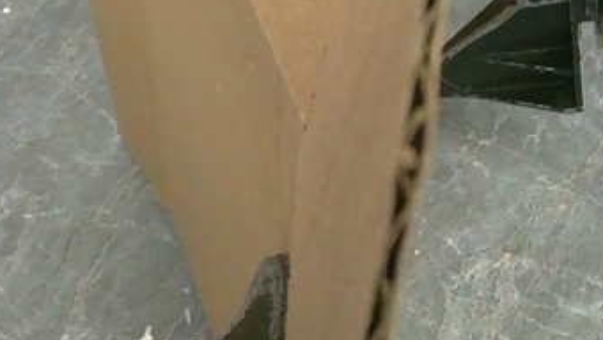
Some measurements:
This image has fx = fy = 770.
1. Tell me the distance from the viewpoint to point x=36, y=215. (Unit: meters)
That's 0.392 meters.
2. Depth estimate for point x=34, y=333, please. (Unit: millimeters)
Somewhere near 357 millimeters.
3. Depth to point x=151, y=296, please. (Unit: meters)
The camera is 0.373 meters from point x=151, y=296.
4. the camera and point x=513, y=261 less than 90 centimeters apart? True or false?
true
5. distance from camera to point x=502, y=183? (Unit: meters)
That's 0.428 meters.
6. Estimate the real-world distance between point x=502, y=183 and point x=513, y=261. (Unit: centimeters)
About 4.9 centimeters apart.
